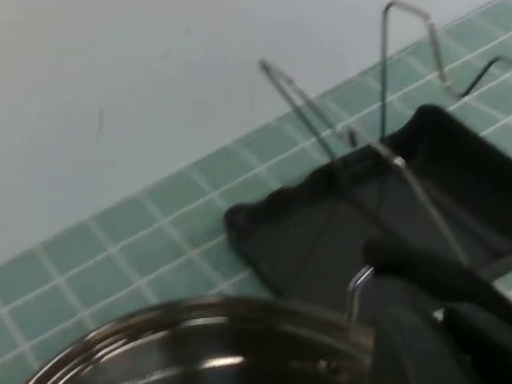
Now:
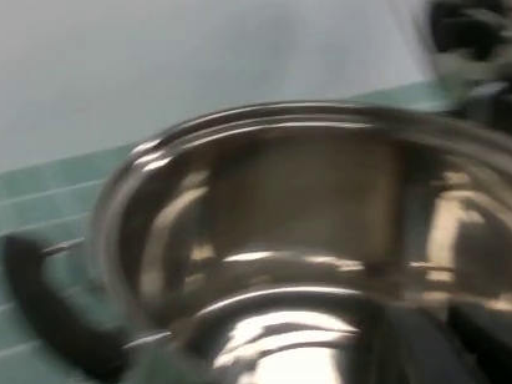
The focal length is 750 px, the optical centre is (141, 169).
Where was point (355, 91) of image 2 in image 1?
[215, 138]
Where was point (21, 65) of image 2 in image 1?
out of view
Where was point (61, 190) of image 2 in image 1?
out of view
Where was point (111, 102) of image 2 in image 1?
out of view
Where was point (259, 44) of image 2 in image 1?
[100, 132]
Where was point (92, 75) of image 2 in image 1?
out of view
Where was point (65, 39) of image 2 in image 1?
out of view
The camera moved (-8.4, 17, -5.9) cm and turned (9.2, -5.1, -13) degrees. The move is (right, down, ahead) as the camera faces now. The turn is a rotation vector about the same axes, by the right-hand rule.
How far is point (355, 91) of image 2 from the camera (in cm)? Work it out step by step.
In image 1: (215, 138)
Lens distortion: small
With the camera's turn undone = (215, 138) rotated by (-9.2, 5.1, 13) degrees = (275, 284)
Shift in y = 284 - 91 = 193 px
Pixels from centre = 284 - 169 = 115 px
Depth = (focal length * move down - pixels from centre * move ahead) / shift = (750 * 17 - 115 * (-5.9)) / 193 = (12750 - (-678.5)) / 193 = 13428.5 / 193 = 69.6 cm
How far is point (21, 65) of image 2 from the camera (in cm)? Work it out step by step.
In image 1: out of view, so can't triangulate
Depth by eye: about 57.6 cm
